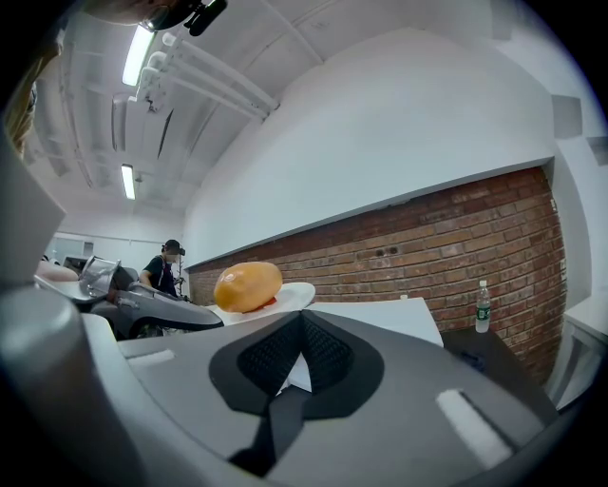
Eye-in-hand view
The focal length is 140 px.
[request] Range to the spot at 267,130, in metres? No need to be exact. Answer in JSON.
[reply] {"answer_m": 1.22}
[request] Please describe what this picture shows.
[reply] A wide-angle view from a gripper shows its black fingertips in front of a yellow-orange rounded object near a white plate, with a person in dark clothing, a brick and white wall, and a plastic bottle in the background.
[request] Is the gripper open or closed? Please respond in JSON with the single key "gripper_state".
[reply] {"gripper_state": "closed"}
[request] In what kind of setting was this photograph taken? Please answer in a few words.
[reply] An indoor room with fluorescent lighting
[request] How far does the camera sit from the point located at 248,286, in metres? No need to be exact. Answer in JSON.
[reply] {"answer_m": 0.17}
